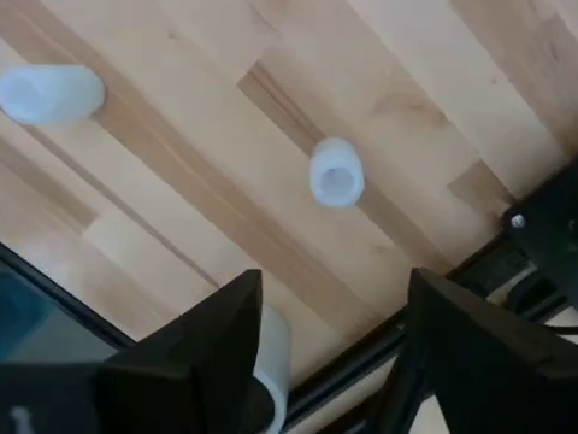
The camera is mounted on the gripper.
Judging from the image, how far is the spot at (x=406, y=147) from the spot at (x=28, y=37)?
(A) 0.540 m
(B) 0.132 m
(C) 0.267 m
C

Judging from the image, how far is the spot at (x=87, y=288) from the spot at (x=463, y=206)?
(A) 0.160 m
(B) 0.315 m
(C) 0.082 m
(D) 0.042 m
B

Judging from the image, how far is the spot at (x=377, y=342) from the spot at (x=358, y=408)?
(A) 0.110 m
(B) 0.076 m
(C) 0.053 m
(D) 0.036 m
B

